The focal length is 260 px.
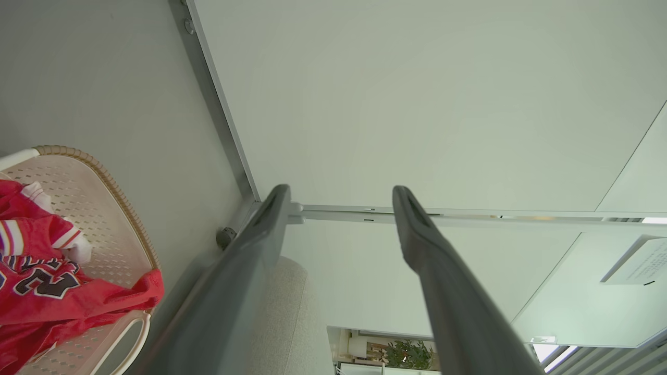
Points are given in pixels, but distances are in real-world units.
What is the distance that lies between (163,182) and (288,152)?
34.3 cm

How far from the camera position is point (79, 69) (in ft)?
1.339

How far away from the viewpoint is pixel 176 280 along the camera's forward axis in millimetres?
645

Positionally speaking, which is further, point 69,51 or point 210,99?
point 210,99

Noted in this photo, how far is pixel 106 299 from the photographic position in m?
0.332

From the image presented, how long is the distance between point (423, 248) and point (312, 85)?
0.643 metres

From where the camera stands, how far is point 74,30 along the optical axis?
1.299ft

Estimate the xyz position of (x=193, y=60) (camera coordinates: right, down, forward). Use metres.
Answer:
(-0.380, -0.325, 0.680)

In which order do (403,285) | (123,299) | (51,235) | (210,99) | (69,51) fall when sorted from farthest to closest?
(403,285) > (210,99) > (69,51) > (123,299) > (51,235)

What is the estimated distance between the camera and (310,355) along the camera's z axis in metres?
0.601

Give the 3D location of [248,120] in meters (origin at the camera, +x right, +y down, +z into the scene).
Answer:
(-0.248, -0.175, 0.741)

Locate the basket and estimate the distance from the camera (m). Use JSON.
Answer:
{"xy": [99, 208], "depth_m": 0.349}

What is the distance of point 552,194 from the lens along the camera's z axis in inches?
30.36

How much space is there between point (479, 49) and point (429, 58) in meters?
0.107

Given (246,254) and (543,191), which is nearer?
(246,254)

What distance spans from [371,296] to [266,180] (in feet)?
2.668

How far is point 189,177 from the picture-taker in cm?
68.3

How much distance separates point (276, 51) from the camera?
61.4 centimetres
